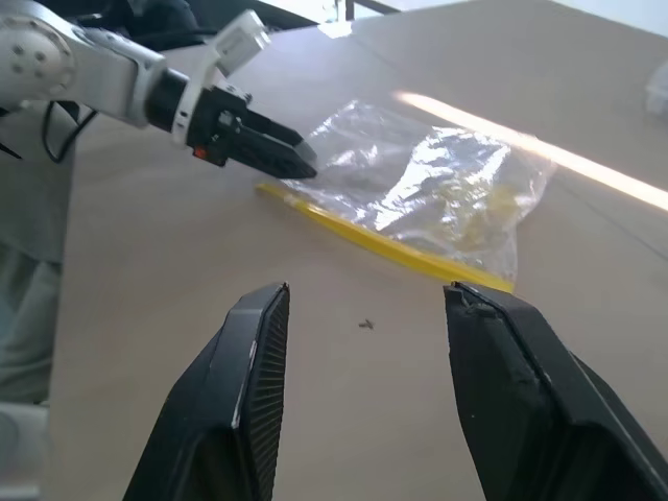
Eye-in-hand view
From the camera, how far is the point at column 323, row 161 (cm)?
About 38.8cm
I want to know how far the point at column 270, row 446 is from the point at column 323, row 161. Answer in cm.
About 33.7cm
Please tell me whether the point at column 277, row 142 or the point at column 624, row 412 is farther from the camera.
The point at column 277, row 142
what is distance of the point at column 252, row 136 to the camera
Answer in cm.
About 32.7cm
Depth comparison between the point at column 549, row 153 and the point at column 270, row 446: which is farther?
The point at column 549, row 153
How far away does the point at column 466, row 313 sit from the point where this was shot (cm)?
About 8.4cm
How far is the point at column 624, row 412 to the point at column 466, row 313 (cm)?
About 3.1cm
